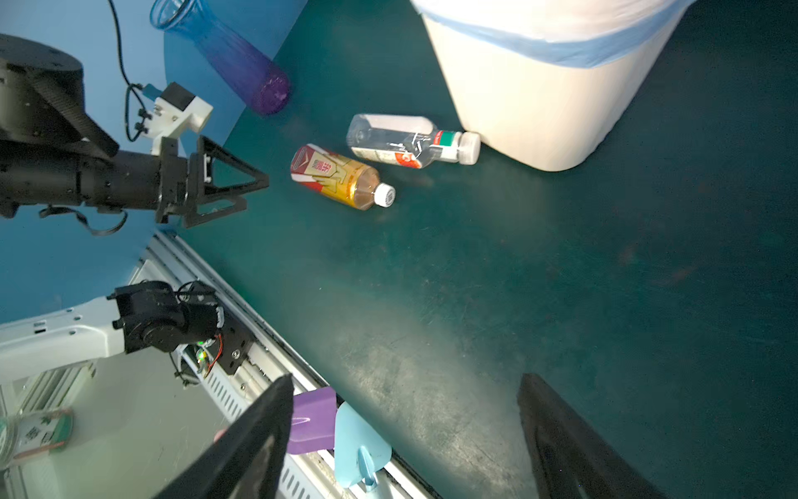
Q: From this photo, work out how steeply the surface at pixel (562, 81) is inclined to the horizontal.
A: 84°
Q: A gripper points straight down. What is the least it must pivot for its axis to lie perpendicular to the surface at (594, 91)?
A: 83°
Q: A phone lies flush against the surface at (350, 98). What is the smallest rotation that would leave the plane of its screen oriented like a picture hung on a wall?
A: 90°
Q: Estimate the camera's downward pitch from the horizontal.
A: 65°
